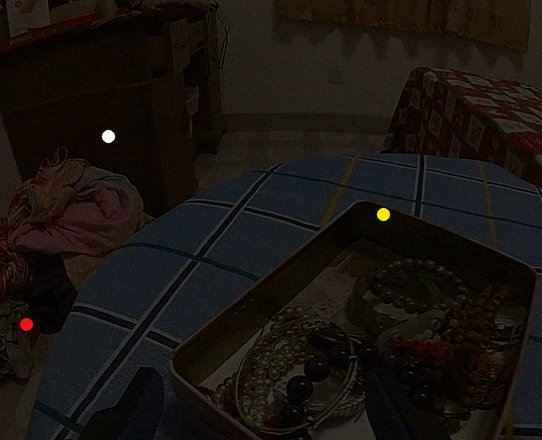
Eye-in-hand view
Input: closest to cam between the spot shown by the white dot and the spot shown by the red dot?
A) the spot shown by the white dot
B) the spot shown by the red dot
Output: B) the spot shown by the red dot
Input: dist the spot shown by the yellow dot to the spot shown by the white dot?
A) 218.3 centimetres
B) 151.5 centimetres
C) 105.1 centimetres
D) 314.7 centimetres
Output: C) 105.1 centimetres
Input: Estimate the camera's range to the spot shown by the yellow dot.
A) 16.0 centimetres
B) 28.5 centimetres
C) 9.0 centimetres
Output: B) 28.5 centimetres
